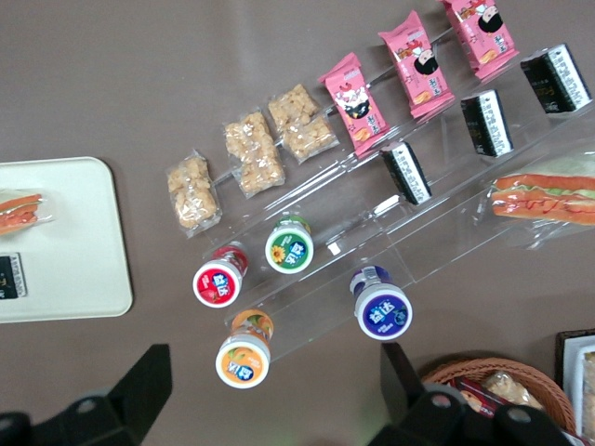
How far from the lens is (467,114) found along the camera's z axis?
43.6cm

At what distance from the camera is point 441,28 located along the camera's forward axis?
1.681ft

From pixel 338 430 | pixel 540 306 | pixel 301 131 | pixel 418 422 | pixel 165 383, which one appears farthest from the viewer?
pixel 338 430

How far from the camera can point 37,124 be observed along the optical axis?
1.814 feet

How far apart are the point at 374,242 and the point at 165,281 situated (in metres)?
0.351

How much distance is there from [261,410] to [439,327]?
13.62 inches

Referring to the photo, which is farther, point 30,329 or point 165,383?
point 30,329

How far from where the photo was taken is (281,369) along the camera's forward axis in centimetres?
62.4

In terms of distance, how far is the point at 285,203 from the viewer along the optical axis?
22.33 inches

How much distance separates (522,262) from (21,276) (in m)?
0.826

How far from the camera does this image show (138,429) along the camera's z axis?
10.9 cm

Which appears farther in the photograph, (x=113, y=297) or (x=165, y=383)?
(x=113, y=297)

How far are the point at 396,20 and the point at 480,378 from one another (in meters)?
0.578

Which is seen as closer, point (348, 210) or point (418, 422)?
point (418, 422)

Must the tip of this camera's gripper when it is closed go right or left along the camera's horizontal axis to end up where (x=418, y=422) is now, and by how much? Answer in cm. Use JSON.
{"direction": "right", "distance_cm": 3.8}

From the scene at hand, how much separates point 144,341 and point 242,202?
304mm

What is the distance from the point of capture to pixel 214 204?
52.2 cm

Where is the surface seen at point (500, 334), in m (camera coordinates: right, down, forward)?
(0.337, 0.187, 0.602)

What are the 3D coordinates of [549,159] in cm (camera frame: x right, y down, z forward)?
(27.0, -7.0, 38.6)

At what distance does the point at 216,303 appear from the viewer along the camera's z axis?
421 millimetres

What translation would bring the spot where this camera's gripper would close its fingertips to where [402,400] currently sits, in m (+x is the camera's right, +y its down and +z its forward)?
(0.040, 0.000, -0.048)

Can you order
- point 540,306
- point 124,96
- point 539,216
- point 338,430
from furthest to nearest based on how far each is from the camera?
point 338,430
point 540,306
point 124,96
point 539,216

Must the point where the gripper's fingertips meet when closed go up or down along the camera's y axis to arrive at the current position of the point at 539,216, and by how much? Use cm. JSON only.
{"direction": "up", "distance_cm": 6.0}

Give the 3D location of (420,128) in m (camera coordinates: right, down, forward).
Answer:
(0.179, -0.143, 0.537)

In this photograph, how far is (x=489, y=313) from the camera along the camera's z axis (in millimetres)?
595

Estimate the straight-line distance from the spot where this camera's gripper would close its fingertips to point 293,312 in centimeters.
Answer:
45.8

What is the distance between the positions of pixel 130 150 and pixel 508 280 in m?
0.641
